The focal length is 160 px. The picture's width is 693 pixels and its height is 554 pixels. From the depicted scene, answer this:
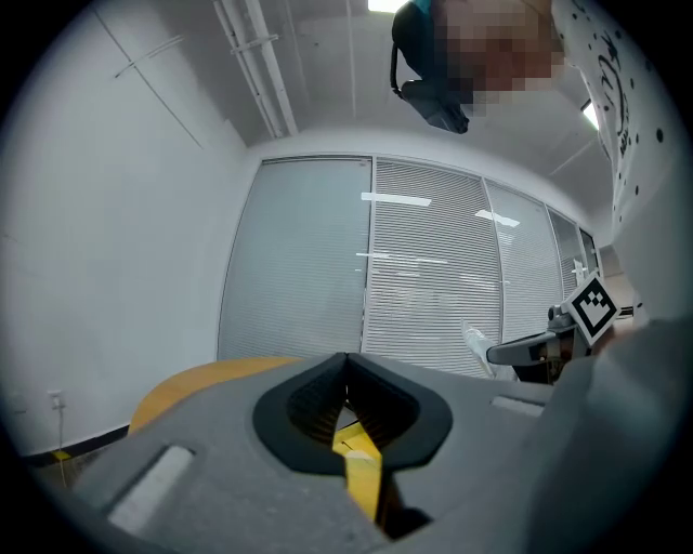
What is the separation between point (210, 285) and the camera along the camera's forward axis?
0.960 metres

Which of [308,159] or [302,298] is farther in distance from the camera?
[308,159]

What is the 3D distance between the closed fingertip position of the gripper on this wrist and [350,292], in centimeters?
89.1

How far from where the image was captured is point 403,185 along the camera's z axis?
109.5 centimetres

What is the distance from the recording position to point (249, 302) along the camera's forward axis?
1005mm

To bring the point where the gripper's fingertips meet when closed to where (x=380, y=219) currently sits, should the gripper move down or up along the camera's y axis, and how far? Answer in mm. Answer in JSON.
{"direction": "up", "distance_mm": 447}

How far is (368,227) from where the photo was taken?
105.8 centimetres

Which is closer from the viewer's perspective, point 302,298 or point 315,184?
point 302,298

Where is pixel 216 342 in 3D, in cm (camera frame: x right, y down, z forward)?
(-93.4, 47.3, 95.1)

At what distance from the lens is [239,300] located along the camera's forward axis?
1.009 metres

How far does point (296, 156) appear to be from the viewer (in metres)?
1.144

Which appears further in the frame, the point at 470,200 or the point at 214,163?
the point at 470,200

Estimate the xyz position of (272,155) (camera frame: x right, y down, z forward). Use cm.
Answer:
(-64.7, -107.8, 117.4)

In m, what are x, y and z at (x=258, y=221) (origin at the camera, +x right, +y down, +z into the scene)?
(-0.647, -0.414, 1.091)

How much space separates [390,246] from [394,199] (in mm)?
363

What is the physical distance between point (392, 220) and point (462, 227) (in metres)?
0.548

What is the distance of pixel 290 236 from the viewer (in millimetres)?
1064

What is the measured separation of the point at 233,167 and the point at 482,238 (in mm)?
2111

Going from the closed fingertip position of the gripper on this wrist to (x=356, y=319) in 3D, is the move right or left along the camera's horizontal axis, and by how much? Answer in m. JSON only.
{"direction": "right", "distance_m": 0.059}

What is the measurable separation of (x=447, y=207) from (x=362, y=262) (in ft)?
2.599

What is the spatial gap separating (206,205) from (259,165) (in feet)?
1.910

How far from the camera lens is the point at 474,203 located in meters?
1.057

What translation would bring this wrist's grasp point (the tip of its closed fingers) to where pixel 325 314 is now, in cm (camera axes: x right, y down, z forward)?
(-13.3, 17.6, 87.4)

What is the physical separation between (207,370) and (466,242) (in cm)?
165.2

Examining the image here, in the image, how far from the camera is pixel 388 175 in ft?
3.650
